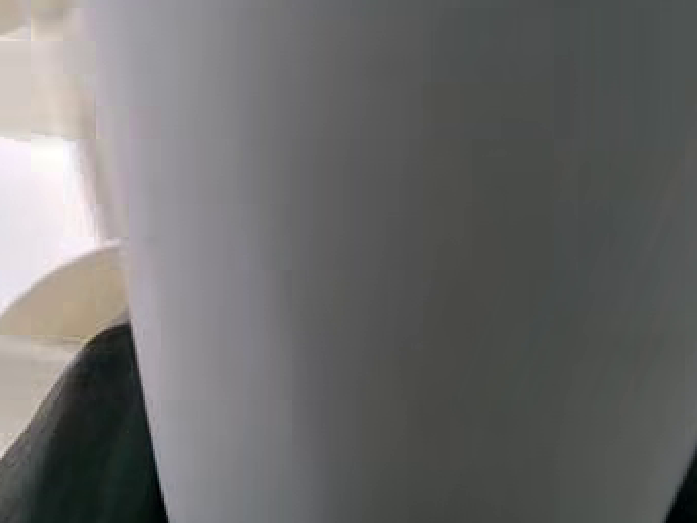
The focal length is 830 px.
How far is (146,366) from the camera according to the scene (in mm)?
57

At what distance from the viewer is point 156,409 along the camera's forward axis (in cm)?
5.7

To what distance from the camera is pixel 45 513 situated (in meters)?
0.06

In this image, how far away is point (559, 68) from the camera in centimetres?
4.7

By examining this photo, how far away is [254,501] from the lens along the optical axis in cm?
5.5

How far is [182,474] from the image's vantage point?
0.188 feet

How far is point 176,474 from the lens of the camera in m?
0.06

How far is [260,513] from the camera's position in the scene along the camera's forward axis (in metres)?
0.06

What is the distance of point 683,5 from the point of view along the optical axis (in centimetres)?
4.5
